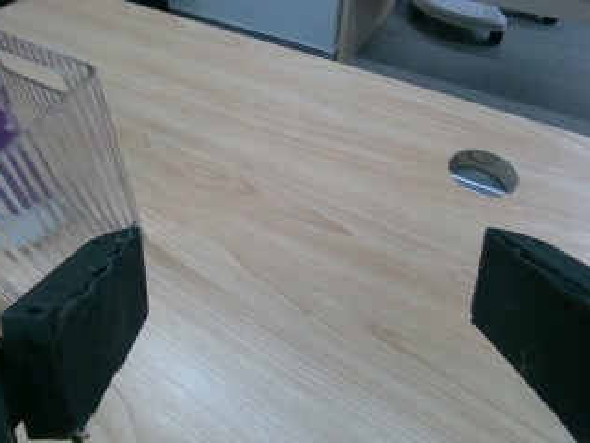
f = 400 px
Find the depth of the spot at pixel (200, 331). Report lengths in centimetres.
About 21.8 cm.
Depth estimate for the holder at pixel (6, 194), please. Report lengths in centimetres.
About 15.0 cm.
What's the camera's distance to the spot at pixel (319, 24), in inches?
About 54.6 in.
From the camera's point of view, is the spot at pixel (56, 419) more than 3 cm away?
Yes.
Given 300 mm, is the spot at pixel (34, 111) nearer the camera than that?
Yes.
